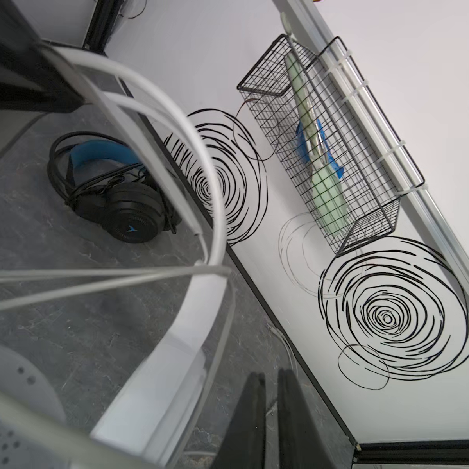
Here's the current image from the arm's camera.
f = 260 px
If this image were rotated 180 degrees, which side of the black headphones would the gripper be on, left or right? left
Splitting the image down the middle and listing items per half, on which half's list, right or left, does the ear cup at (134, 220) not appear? right
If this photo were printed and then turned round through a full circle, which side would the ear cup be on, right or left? left
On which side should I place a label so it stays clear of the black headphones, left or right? right
